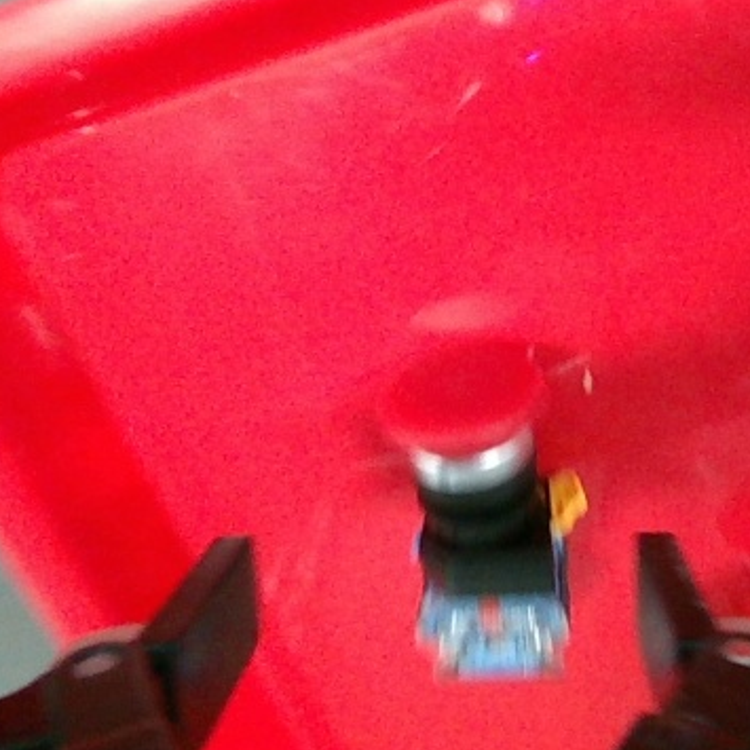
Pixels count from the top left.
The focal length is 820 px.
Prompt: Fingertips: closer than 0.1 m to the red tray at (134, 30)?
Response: No

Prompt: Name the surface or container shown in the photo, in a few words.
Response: A red plastic tray or bin

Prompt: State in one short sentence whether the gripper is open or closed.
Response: The gripper is open.

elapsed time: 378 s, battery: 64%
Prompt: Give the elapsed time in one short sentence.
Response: The elapsed time is 378 s.

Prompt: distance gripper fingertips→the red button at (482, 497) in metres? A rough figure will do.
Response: 0.03 m

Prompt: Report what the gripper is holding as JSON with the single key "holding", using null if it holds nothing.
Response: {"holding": null}

